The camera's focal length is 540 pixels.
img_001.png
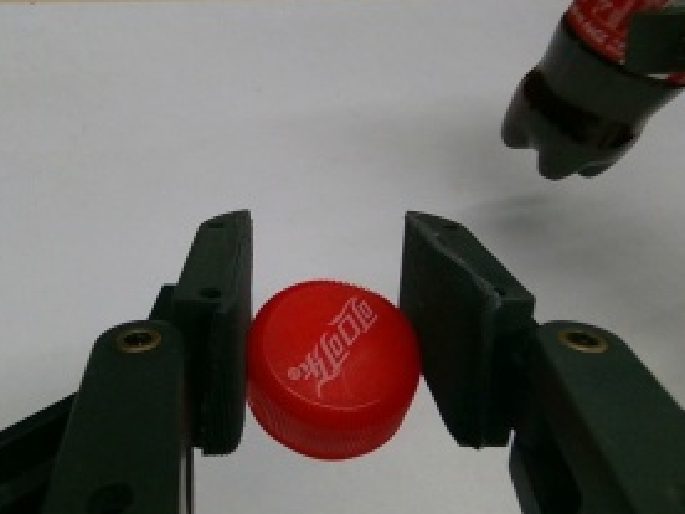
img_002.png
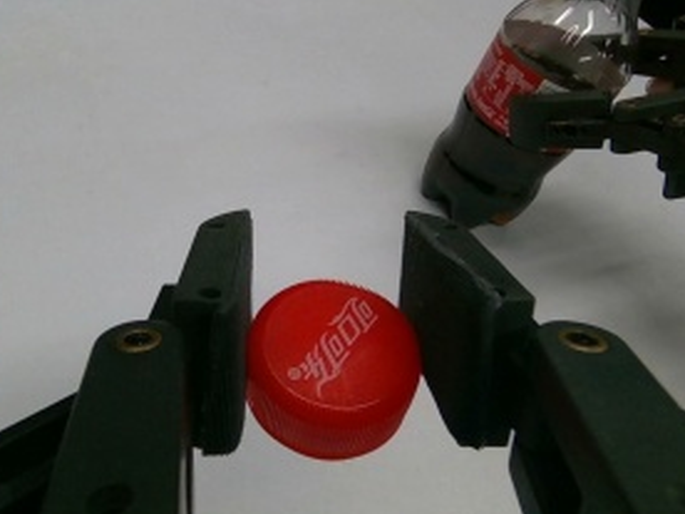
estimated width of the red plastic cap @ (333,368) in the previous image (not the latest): 2.9cm
